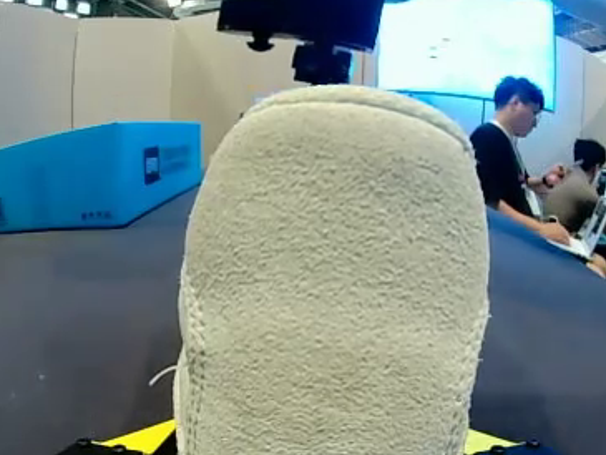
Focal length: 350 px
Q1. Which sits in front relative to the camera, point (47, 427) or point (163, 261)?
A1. point (47, 427)

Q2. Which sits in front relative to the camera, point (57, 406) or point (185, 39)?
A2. point (57, 406)

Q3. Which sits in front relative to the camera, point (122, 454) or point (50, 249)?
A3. point (122, 454)

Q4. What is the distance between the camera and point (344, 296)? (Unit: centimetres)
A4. 5.6

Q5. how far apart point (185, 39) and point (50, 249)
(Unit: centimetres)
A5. 271.7

